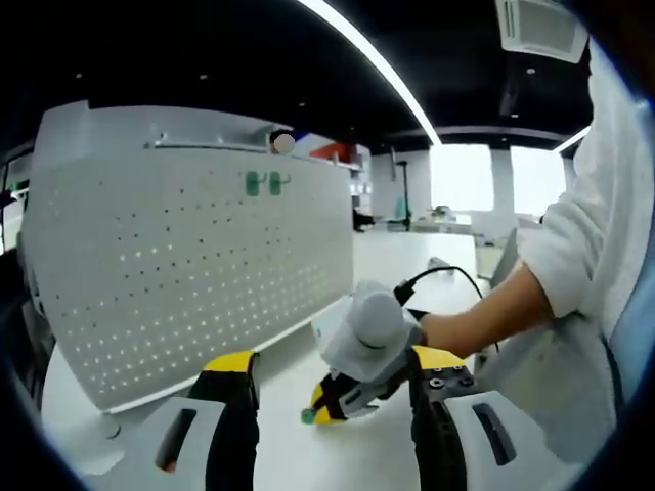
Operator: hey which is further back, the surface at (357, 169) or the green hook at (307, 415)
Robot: surface at (357, 169)
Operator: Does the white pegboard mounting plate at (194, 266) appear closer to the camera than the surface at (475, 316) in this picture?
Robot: No
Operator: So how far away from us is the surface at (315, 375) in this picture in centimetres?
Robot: 31.8
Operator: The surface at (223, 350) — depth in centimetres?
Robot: 32.2
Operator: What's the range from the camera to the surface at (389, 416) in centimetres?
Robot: 22.0
